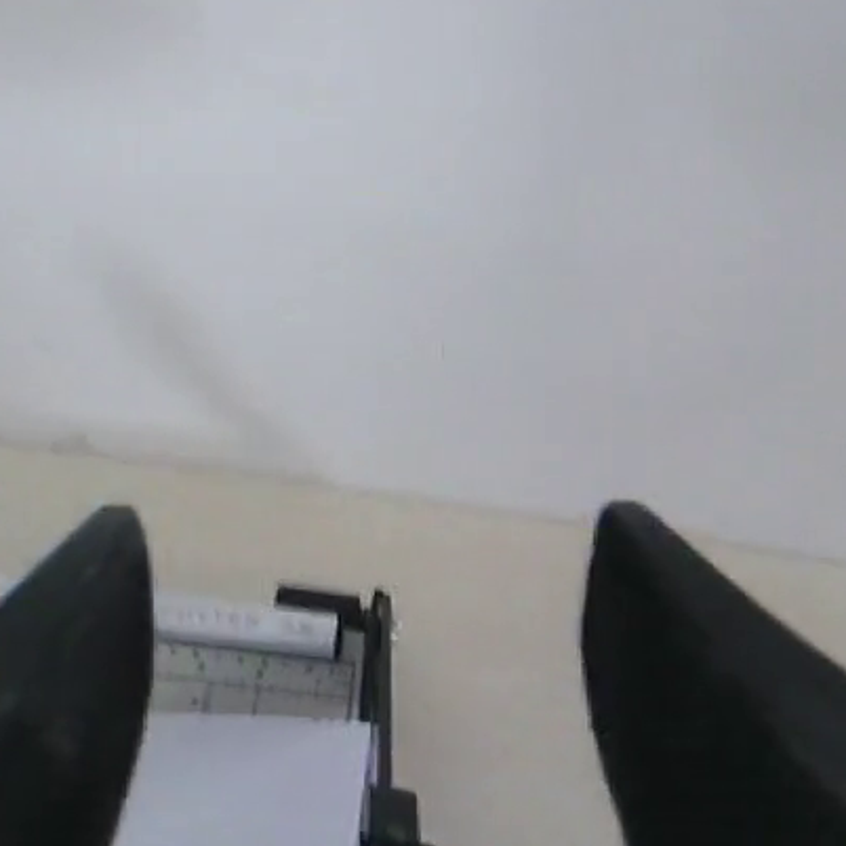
Seen from the wrist camera, the paper near x=219, y=779 is offset from the fingertips by 2.2 in to the left.
In the wrist camera image, the vertical offset of the paper near x=219, y=779 from the gripper's pointing line is 9.5 in down.
The axial distance from the jaws to the paper near x=219, y=779 is 8.3 in.
